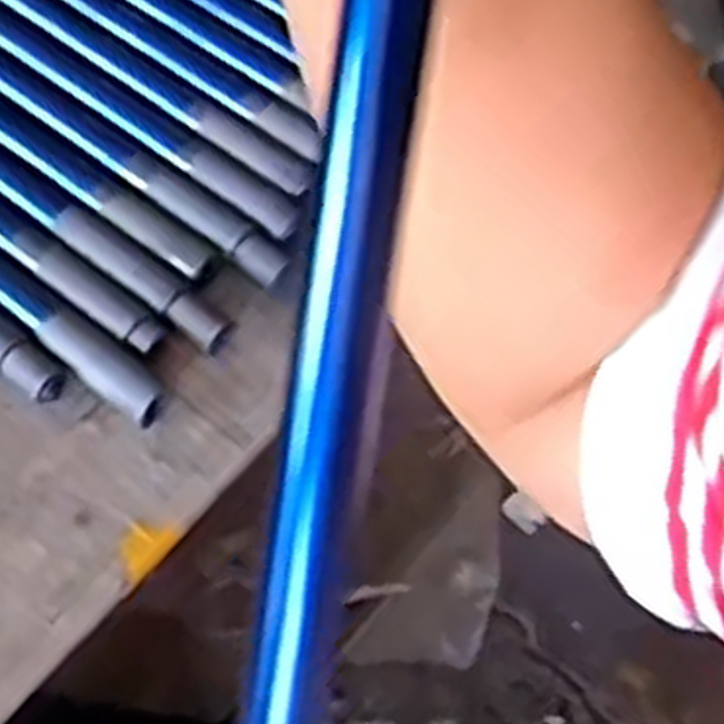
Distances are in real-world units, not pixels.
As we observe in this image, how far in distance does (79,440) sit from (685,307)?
0.185 meters

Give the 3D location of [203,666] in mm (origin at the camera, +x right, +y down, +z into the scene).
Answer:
(-117, 220, 985)

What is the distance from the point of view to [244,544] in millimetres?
969

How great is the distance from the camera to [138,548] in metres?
0.391

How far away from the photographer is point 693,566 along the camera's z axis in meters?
0.324

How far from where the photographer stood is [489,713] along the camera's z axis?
116.1 cm

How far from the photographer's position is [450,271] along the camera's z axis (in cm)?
30.3

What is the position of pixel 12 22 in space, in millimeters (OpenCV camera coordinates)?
(-130, -126, 477)

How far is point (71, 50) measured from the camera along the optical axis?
18.59 inches

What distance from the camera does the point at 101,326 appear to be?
411 millimetres

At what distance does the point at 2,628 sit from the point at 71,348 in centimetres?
8.7

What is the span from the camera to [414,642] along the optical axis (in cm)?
106.7

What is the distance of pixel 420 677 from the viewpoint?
116.3cm

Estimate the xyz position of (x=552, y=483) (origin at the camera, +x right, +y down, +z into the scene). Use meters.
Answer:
(0.049, 0.032, 0.368)
